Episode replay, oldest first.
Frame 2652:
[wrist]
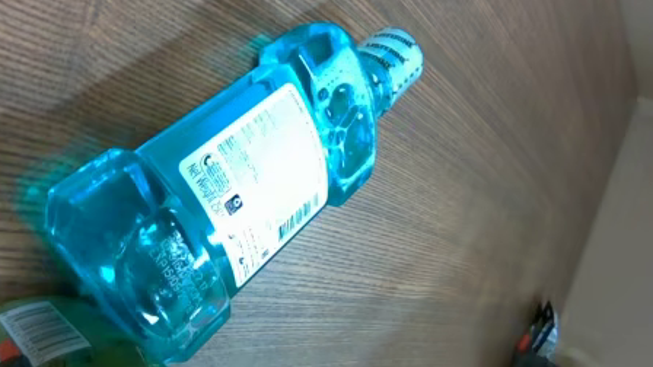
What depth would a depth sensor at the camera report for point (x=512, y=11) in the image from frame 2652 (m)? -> 0.38 meters.
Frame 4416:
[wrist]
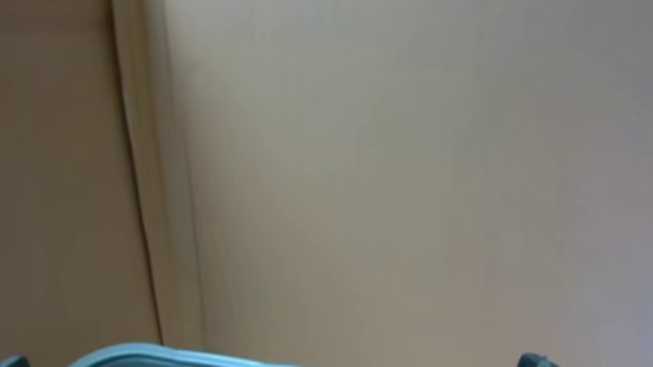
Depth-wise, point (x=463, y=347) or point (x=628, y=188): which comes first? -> Point (x=628, y=188).
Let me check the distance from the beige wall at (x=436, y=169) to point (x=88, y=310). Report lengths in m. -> 0.52 meters.
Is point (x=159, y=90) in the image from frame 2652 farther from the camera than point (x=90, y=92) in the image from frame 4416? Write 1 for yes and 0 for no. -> 0
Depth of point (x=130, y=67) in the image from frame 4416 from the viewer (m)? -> 0.67 meters.
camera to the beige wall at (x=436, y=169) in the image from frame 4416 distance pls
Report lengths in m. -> 0.64 meters.
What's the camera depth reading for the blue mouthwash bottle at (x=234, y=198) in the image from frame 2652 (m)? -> 0.16 meters.
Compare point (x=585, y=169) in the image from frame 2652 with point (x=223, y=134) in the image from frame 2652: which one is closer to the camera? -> Point (x=223, y=134) in the image from frame 2652.
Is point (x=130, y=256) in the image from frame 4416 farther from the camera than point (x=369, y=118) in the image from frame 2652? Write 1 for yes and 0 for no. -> 1
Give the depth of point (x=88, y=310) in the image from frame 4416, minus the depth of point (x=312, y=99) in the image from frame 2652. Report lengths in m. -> 0.45 meters.
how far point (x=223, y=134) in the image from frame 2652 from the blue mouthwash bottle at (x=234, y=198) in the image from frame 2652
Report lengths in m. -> 0.02 meters.
